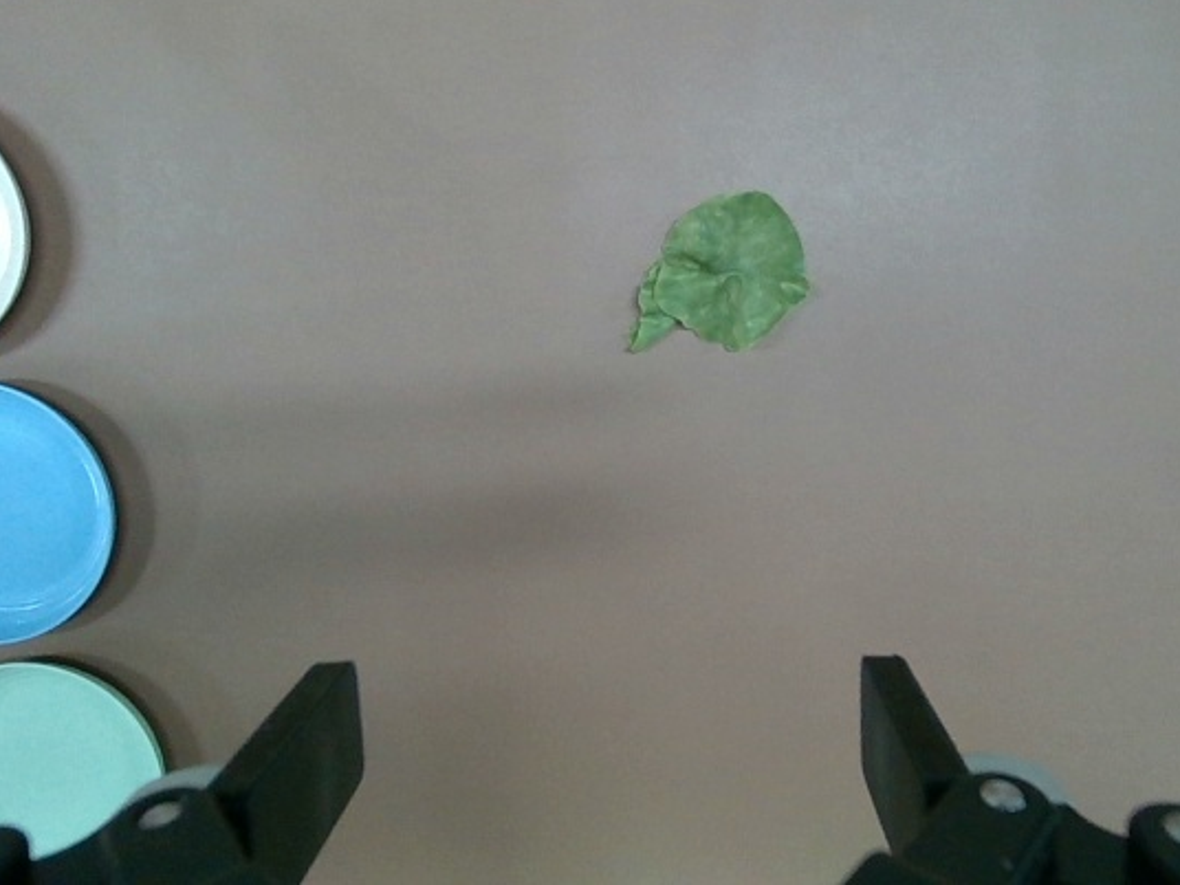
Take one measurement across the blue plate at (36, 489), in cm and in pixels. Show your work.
True span: about 17.8 cm
Edges: (37, 399), (37, 635)
Span in pixels = 635 - 399 = 236 px
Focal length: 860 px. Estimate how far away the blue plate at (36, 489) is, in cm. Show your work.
Distance from the camera = focal length * true span / span in pixels = 860 * 17.8 / 236 = 64.9 cm
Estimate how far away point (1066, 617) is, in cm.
63.8
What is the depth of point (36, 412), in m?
0.611
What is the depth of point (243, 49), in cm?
59.8
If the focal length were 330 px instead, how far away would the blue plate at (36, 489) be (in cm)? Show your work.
Distance from the camera = focal length * true span / span in pixels = 330 * 17.8 / 236 = 24.9 cm
